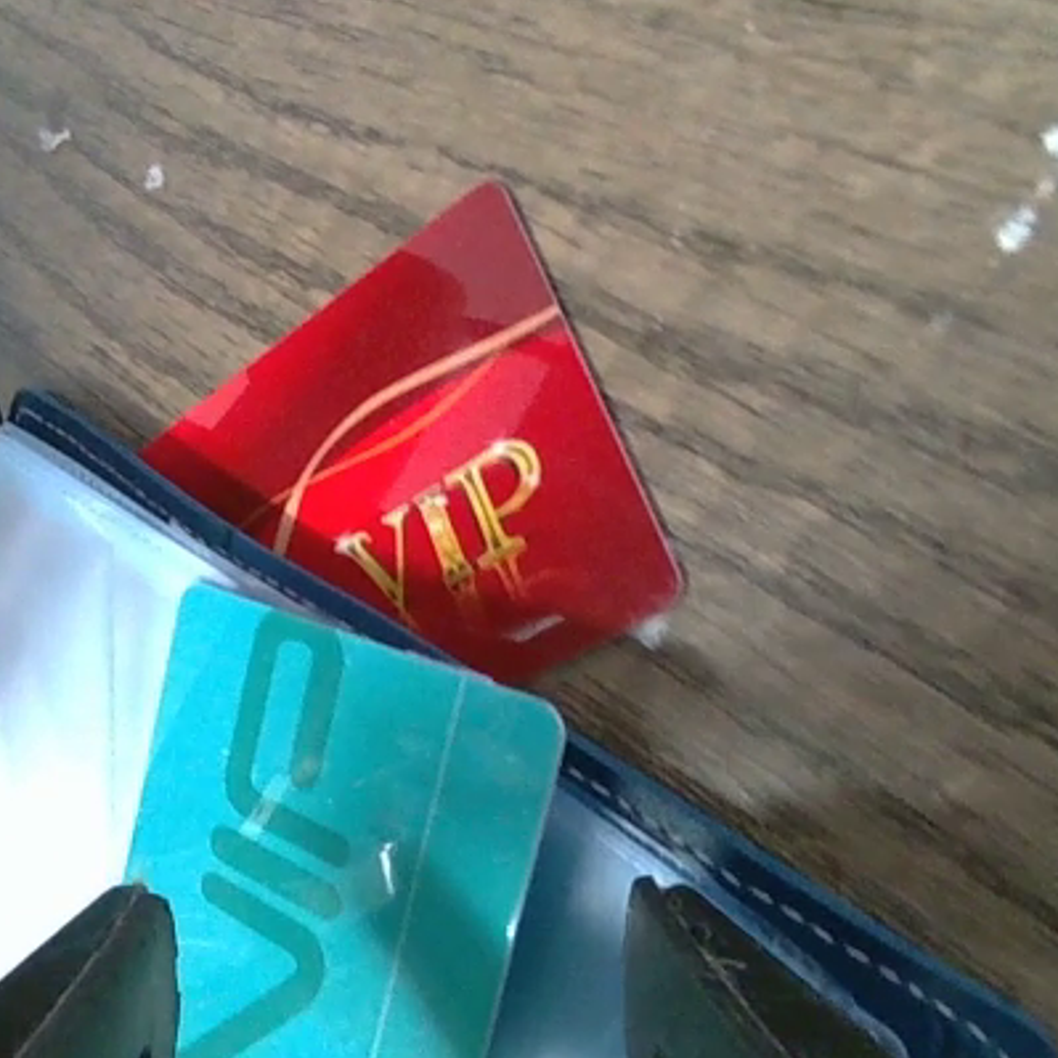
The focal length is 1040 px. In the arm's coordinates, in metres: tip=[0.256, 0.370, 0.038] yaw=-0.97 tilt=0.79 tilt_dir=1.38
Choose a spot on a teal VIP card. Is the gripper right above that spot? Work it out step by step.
Teal VIP card: pixel (338, 833)
Where the gripper would land: (460, 925)
Error right in the picture ≈ -0.015 m
Error up in the picture ≈ 0.009 m
Picture right, in the arm's axes = (cos(yaw), sin(yaw)) = (cos(-0.97), sin(-0.97)) = (0.565, -0.825)
Picture up, in the arm's axes = (-sin(yaw), cos(yaw)) = (0.825, 0.565)
Move = error right × picture right + error up × picture up = -0.015 × (0.565, -0.825) + 0.009 × (0.825, 0.565) = (-0.001, 0.017) m
Target = tip + move = (0.256, 0.370) + (-0.001, 0.017) = (0.255, 0.387) m
Length of the move = √((-0.001)² + 0.017²) = 0.017 m
Lined up (within 0.02 m)? 0.017 < 0.02, so yes
